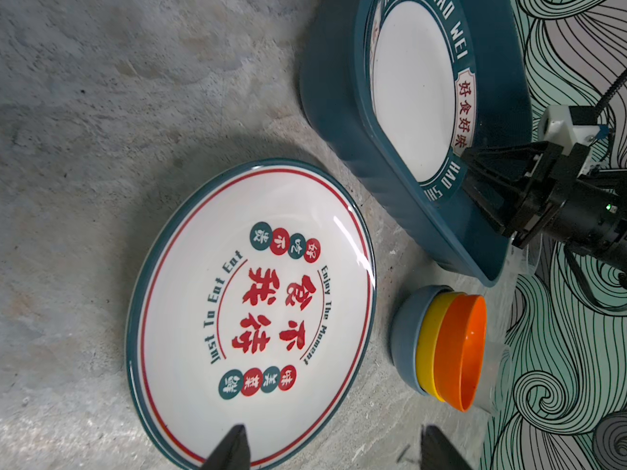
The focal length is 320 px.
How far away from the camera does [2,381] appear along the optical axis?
145 mm

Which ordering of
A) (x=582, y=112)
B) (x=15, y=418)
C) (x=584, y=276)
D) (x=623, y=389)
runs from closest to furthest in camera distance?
(x=15, y=418), (x=582, y=112), (x=623, y=389), (x=584, y=276)

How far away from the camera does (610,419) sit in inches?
23.02

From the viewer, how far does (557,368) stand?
66.9 centimetres

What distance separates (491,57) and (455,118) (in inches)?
3.55

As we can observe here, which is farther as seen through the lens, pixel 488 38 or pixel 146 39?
pixel 488 38

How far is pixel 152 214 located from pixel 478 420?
2.295 ft

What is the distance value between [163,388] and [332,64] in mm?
194

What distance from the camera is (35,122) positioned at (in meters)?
0.150

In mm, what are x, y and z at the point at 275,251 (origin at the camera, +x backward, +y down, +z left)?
(-231, 12, 26)

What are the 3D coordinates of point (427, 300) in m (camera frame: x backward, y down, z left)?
(-0.326, 0.065, -0.120)

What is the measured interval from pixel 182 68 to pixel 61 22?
2.02 inches

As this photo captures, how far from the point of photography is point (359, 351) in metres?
0.282

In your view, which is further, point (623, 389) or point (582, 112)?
point (623, 389)

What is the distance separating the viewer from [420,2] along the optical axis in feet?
1.025

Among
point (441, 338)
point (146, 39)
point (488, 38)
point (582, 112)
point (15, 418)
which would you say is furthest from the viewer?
point (488, 38)

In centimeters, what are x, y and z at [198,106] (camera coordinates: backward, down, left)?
(-19.7, -6.9, 6.6)

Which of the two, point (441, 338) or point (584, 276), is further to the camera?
point (584, 276)

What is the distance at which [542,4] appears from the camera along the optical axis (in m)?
0.504

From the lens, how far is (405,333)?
0.325 metres

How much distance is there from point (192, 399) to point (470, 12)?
42.8 centimetres

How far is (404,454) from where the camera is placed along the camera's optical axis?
40.1cm

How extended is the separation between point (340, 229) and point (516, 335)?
715 millimetres
